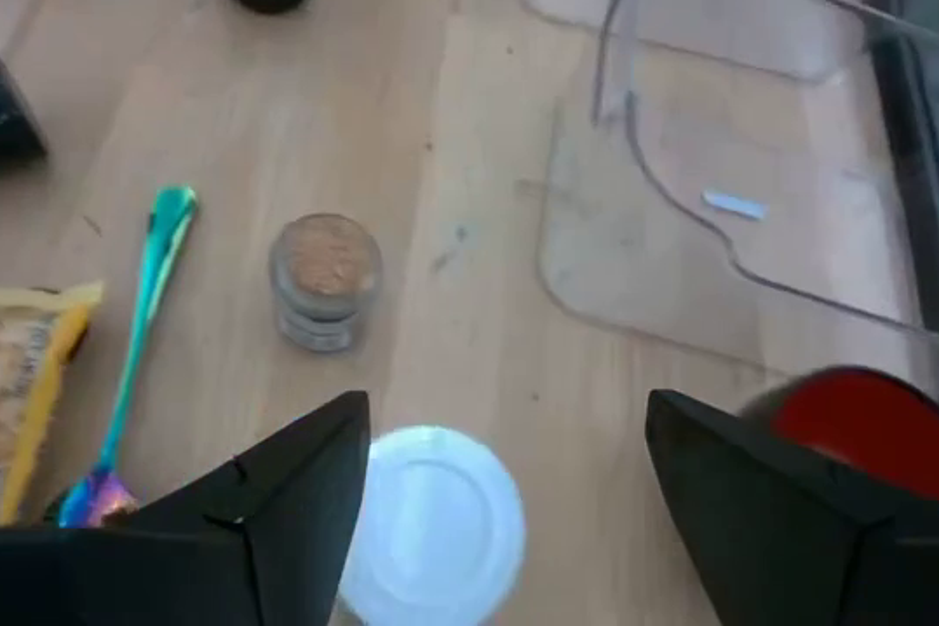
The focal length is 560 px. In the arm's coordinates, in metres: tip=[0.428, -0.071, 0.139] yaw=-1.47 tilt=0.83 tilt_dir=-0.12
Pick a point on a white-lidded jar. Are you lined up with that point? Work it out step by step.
White-lidded jar: pixel (434, 518)
Going straight down, the gripper lands at: (469, 439)
Offset right in the image: about -0.009 m
Offset up in the image: about -0.018 m
Image right, in the arm's axes = (cos(yaw), sin(yaw)) = (cos(-1.47), sin(-1.47)) = (0.101, -0.995)
Image up, in the arm's axes = (-sin(yaw), cos(yaw)) = (0.995, 0.101)
Move = offset right * image right + offset up * image up = -0.009 * (0.101, -0.995) + (-0.018) * (0.995, 0.101) = (-0.019, 0.007) m
New position = tip + move = (0.428, -0.071) + (-0.019, 0.007) = (0.409, -0.064) m
Length of the move = sqrt((-0.019)^2 + 0.007^2) = 0.02025 m
Lined up (within 0.02 m)? 0.02025 >= 0.02, so no
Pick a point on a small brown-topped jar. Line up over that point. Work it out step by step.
Small brown-topped jar: pixel (324, 276)
Going straight down, the gripper lands at: (469, 439)
Offset right in the image: about -0.039 m
Offset up in the image: about 0.060 m
Image right, in the arm's axes = (cos(yaw), sin(yaw)) = (cos(-1.47), sin(-1.47)) = (0.101, -0.995)
Image up, in the arm's axes = (-sin(yaw), cos(yaw)) = (0.995, 0.101)
Move = offset right * image right + offset up * image up = -0.039 * (0.101, -0.995) + 0.060 * (0.995, 0.101) = (0.056, 0.045) m
New position = tip + move = (0.428, -0.071) + (0.056, 0.045) = (0.484, -0.026) m
Length of the move = sqrt(0.056^2 + 0.045^2) = 0.072 m
Lined up before moving (within 0.02 m)? 0.072 >= 0.02, so no
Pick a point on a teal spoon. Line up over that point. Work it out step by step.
Teal spoon: pixel (136, 347)
Going straight down, the gripper lands at: (469, 439)
Offset right in the image: about -0.105 m
Offset up in the image: about 0.047 m
Image right, in the arm's axes = (cos(yaw), sin(yaw)) = (cos(-1.47), sin(-1.47)) = (0.101, -0.995)
Image up, in the arm's axes = (-sin(yaw), cos(yaw)) = (0.995, 0.101)
Move = offset right * image right + offset up * image up = -0.105 * (0.101, -0.995) + 0.047 * (0.995, 0.101) = (0.036, 0.109) m
New position = tip + move = (0.428, -0.071) + (0.036, 0.109) = (0.464, 0.038) m
Length of the move = sqrt(0.036^2 + 0.109^2) = 0.115 m
Lined up before moving (within 0.02 m)? 0.115 >= 0.02, so no
